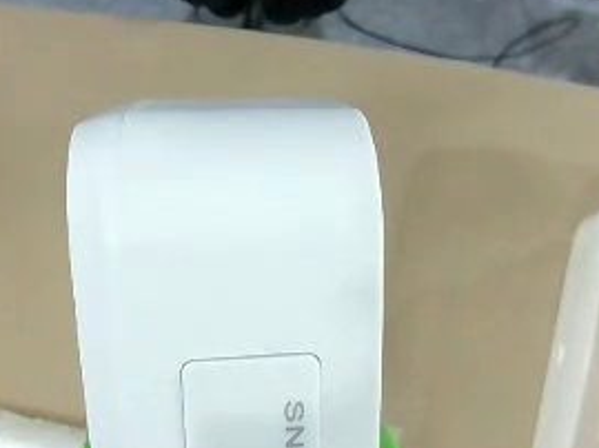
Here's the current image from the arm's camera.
Between pixel (560, 5) and pixel (429, 273), the object deeper in the scene is pixel (560, 5).
In this photo, of pixel (229, 191) and pixel (38, 216), the one closer to the camera is pixel (229, 191).
The depth of pixel (18, 169) is 0.54 metres.
A string stretched from pixel (560, 5) to pixel (429, 273) would measure 0.95 metres.
The depth of pixel (185, 313) is 0.11 metres.
The z-distance from the camera to pixel (402, 9) is 1.44 metres.
